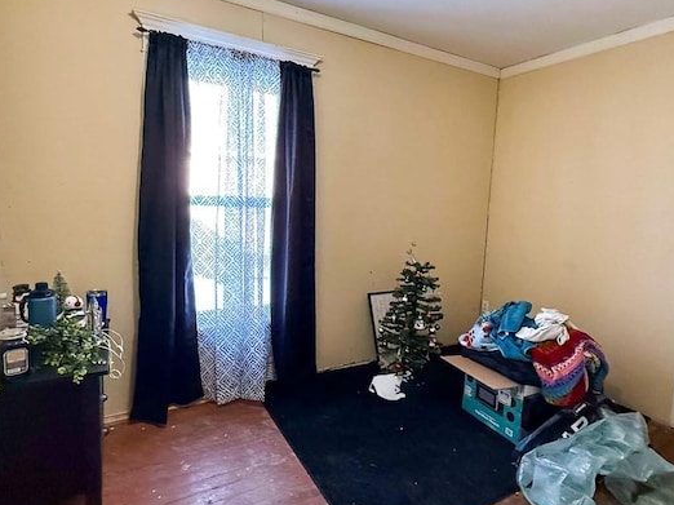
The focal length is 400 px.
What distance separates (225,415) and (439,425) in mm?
1316

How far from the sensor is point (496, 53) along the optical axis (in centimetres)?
312

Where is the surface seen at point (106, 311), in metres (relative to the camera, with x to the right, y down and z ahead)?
(-1.23, 0.32, 2.24)

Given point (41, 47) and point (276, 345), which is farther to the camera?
point (276, 345)

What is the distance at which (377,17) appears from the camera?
8.73ft

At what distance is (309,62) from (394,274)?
5.57ft

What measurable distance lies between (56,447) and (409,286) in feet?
6.78

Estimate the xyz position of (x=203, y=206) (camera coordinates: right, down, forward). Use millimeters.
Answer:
(-792, -279, 2453)

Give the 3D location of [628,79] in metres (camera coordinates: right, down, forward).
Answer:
(1.97, -1.17, 2.54)

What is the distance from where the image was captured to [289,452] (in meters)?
2.15

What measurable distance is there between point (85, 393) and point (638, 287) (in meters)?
3.16

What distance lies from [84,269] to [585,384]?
2.85 metres

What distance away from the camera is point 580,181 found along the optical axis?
2858 millimetres

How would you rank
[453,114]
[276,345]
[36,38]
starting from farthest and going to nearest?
1. [453,114]
2. [276,345]
3. [36,38]

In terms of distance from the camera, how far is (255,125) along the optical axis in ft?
8.36

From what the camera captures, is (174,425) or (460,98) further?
(460,98)

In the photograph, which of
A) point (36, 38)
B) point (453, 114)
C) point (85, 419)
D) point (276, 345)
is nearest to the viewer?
point (85, 419)

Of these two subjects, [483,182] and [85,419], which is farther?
[483,182]

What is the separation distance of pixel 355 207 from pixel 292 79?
983 mm

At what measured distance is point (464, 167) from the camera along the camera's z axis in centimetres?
345

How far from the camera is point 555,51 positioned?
2.96 meters

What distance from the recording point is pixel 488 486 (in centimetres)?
190

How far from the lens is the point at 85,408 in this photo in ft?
5.53
